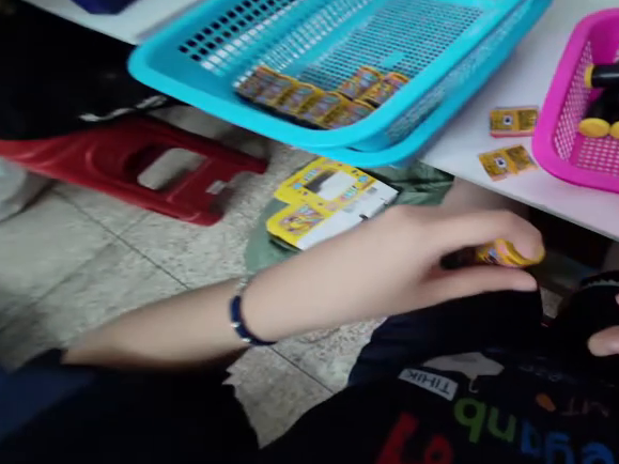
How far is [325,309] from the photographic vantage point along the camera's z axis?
18.4 centimetres

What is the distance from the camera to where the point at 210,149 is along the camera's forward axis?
4.564ft

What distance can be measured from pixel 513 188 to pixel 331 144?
0.19 metres

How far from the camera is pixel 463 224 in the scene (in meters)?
0.15

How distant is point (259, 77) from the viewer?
367mm

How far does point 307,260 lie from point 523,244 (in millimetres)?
110

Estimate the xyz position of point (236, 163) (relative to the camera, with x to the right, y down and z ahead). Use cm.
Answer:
(-25.0, -34.0, 147.4)

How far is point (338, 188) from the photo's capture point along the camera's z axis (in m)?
0.91

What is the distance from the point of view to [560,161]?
0.20 meters

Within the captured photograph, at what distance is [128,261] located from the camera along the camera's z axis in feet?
5.62

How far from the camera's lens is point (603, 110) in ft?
0.78

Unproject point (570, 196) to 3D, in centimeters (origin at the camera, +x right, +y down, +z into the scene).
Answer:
(23.2, -3.7, 25.8)

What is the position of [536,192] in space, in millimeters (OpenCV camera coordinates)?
(205, -44, 278)

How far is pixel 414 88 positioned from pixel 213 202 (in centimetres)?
141.3

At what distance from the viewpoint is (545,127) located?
0.21m

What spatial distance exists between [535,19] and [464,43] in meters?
0.17
